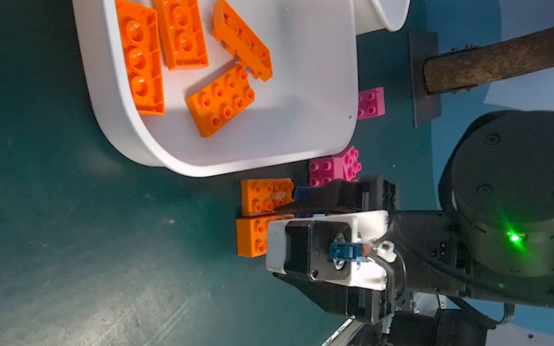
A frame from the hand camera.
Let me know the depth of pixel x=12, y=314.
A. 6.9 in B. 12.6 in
A
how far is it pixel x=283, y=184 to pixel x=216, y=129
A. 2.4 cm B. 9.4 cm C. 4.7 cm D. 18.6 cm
B
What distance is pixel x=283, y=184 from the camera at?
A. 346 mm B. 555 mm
A
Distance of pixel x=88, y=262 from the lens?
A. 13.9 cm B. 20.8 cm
B
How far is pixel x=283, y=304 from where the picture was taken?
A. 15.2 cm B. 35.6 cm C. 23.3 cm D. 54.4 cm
B
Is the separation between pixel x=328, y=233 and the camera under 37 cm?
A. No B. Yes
B
